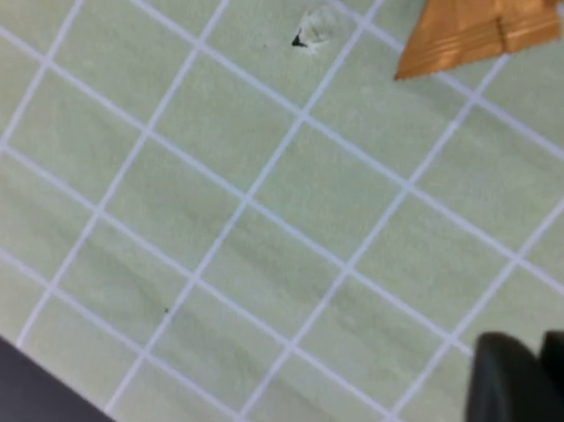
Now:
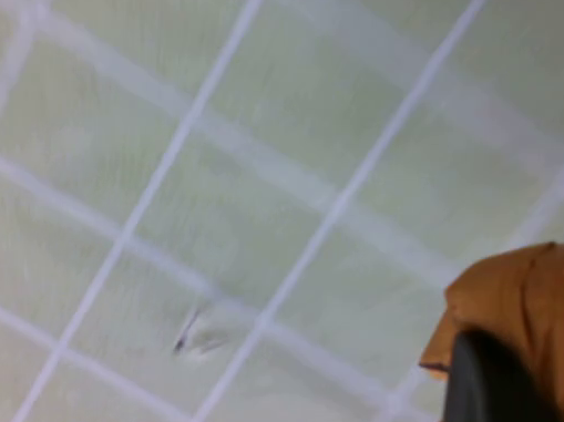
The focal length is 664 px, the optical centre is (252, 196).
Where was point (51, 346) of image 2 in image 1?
[192, 42]
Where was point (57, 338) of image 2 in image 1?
[197, 35]
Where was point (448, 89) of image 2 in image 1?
out of view
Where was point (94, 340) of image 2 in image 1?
[227, 37]
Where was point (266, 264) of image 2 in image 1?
out of view
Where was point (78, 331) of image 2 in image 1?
[215, 29]
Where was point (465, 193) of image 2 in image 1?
out of view
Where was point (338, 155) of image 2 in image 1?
out of view
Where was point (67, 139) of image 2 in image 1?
out of view
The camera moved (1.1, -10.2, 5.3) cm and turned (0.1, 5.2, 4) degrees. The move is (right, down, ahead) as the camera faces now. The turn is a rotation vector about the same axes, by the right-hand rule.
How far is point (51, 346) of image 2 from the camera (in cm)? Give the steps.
In image 1: (192, 42)
Lens distortion: small
Corrected for the turn = (192, 42) rotated by (-0.1, -5.2, -4) degrees = (120, 48)
Shift in y = 48 - 346 = -298 px
Pixels from centre = 48 - 196 = -148 px
Depth = (focal length * move down - pixels from centre * move ahead) / shift = (664 * (-10.2) - (-148) * 5.3) / (-298) = (-6772.8 - (-784.4)) / (-298) = -5988.4 / (-298) = 20.1 cm
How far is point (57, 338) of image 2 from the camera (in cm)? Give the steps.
In image 1: (197, 35)
Lens distortion: small
Corrected for the turn = (197, 35) rotated by (-0.1, -5.2, -4) degrees = (125, 41)
Shift in y = 41 - 338 = -297 px
Pixels from centre = 41 - 196 = -155 px
Depth = (focal length * move down - pixels from centre * move ahead) / shift = (664 * (-10.2) - (-155) * 5.3) / (-297) = (-6772.8 - (-821.5)) / (-297) = -5951.3 / (-297) = 20.0 cm
